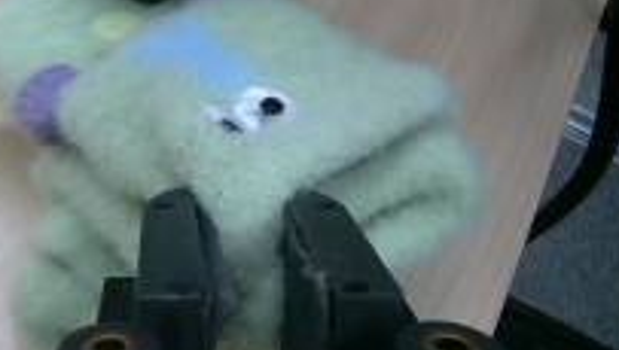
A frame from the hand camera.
> Compute the norm of the vector from pixel (486,241) to the cloth at (227,117). Reply in plain English.
That's roughly 113 mm.
> Compute the norm of the vector from pixel (202,196) to pixel (400,156). Reply in plain English.
That's roughly 31 mm.
> Compute the norm of the vector from pixel (394,101) to pixel (208,187). Reply in plain English.
That's roughly 31 mm.
> Compute the norm of the vector from pixel (364,62) to pixel (282,260). Reply in plain English.
That's roughly 37 mm.
> I want to know how far pixel (282,260) is from the camera. Reply in plain English.
88 mm from the camera.
> How far is pixel (394,101) from me, looking through this camera? Reply in plain English.
About 102 mm from the camera.
> For this image, determine the depth of pixel (208,187). Reply in plain English.
90 mm or so.
> How far from the camera would you say the cloth at (227,117) is? Reply in plain English.
The cloth at (227,117) sits about 98 mm away.
